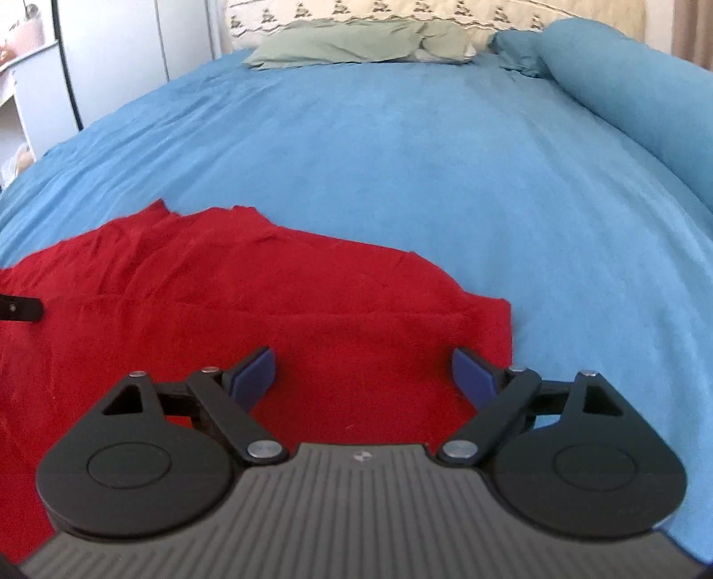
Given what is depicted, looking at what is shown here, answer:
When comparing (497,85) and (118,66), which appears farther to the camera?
(118,66)

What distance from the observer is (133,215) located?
21.2 cm

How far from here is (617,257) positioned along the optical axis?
0.573 feet

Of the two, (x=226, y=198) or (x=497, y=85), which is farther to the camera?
(x=497, y=85)

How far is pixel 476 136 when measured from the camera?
1.027 feet

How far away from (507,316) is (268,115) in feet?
1.241

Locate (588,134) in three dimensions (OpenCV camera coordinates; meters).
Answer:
(0.329, -0.217, 0.366)

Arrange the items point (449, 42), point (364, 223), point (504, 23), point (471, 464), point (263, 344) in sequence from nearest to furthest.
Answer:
point (471, 464)
point (263, 344)
point (364, 223)
point (449, 42)
point (504, 23)

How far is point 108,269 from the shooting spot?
158mm

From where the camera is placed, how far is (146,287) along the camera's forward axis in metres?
0.147

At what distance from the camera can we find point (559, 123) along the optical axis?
0.392 metres

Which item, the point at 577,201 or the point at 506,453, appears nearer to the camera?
the point at 506,453

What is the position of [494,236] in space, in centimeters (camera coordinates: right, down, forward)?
(8.0, -2.8, 18.8)

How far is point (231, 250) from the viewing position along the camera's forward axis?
0.175 metres

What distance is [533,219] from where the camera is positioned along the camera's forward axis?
0.203m

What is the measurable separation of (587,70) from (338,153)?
619mm

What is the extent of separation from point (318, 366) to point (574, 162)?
0.328 m

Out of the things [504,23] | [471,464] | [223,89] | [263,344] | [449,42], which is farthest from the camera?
[504,23]

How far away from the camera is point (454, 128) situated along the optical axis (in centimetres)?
33.0

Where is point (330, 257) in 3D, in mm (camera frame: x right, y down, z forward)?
(-16, -13, 165)

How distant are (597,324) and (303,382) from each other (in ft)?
0.472

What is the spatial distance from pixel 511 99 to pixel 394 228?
0.466 metres

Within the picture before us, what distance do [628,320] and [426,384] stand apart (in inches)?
4.82
